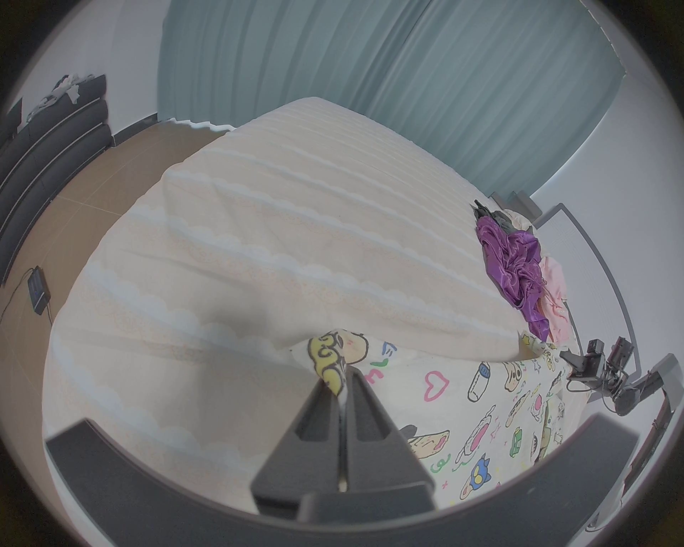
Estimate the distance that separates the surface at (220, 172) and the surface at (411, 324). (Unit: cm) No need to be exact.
29 cm
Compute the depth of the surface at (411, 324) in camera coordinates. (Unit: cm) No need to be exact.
18 cm
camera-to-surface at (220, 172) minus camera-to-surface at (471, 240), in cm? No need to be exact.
-18 cm
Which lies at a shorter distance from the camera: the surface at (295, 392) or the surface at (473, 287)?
the surface at (295, 392)
